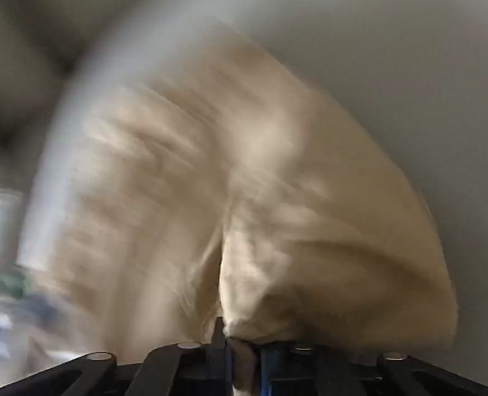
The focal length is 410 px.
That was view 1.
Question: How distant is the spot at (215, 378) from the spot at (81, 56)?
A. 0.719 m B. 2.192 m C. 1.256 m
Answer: A

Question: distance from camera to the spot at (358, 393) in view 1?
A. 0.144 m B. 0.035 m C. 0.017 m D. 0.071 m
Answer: D

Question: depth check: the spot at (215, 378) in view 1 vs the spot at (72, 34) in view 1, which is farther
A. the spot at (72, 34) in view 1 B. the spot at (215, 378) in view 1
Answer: A

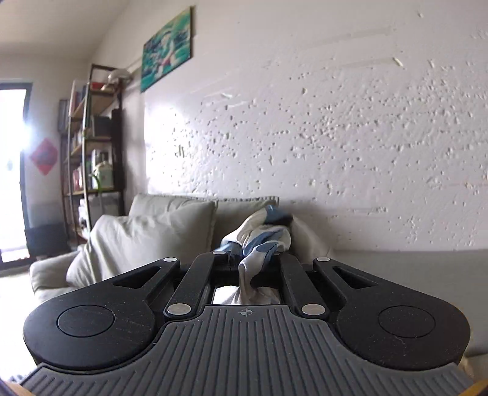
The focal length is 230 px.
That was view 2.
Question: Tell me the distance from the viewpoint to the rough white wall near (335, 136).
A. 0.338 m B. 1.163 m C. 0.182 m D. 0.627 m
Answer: D

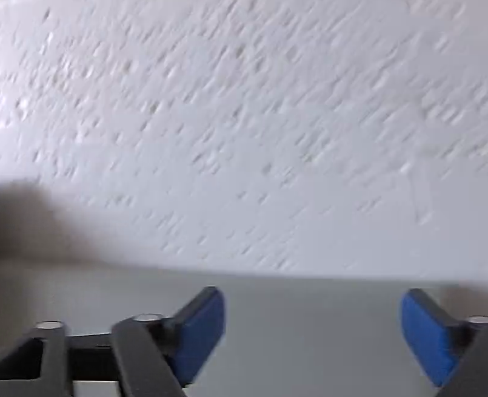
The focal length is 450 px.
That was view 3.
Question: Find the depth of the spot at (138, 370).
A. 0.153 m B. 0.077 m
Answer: B

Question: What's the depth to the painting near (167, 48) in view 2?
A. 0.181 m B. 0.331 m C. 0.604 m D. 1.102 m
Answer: D

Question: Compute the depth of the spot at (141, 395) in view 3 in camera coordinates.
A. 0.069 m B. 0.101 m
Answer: A

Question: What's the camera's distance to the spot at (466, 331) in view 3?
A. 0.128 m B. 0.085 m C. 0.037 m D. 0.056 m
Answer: B

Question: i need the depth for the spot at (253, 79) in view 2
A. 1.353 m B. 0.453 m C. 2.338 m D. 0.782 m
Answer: D

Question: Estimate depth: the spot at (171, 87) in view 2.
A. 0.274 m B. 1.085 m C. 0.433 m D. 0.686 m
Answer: B

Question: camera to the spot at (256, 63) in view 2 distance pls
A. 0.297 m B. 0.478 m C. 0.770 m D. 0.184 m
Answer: C

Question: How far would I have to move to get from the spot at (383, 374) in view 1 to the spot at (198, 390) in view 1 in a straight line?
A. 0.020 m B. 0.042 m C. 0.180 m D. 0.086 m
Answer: B

